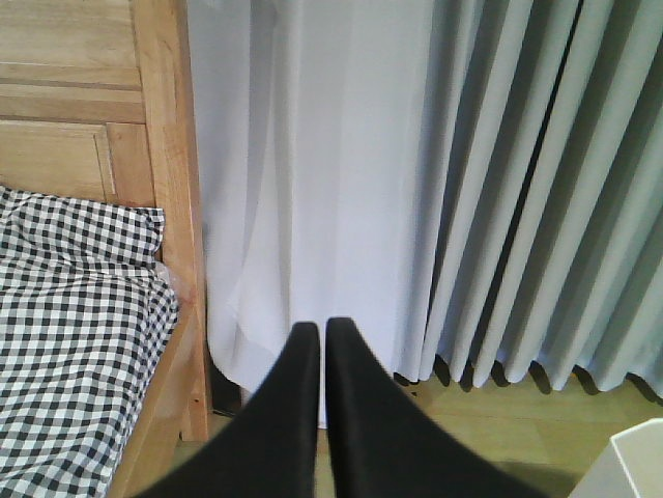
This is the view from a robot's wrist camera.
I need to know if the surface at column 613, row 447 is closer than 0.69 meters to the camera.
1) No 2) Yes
2

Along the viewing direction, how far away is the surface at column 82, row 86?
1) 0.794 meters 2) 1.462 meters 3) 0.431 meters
1

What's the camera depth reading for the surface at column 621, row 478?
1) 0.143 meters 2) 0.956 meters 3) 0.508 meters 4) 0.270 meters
3

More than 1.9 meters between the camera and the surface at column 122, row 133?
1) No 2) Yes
1

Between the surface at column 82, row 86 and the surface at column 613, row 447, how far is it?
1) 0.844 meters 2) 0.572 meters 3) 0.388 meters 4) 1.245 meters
1

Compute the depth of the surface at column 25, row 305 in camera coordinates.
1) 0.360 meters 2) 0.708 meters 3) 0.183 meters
2

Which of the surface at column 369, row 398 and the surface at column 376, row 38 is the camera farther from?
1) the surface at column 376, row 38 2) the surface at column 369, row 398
1

